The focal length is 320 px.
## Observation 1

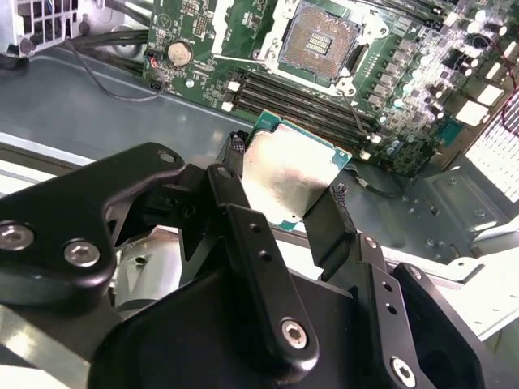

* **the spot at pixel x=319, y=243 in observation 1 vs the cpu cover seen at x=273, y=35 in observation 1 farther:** the cpu cover seen at x=273, y=35 in observation 1
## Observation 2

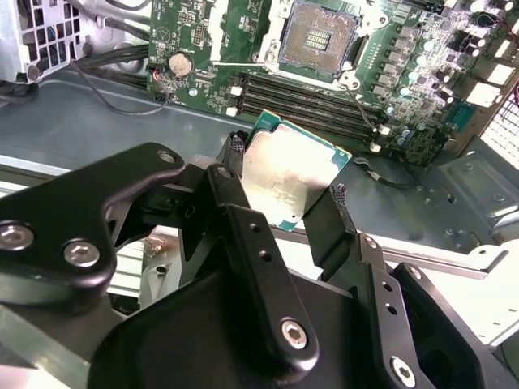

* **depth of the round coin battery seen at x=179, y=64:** 0.287 meters
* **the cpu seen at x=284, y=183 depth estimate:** 0.154 meters
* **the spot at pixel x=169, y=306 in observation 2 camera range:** 0.065 meters
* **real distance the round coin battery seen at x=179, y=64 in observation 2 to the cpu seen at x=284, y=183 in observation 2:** 0.192 meters
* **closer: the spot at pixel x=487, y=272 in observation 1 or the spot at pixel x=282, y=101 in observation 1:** the spot at pixel x=487, y=272 in observation 1
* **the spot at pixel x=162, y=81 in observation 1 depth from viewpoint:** 0.293 meters
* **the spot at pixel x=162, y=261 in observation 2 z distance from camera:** 0.441 meters
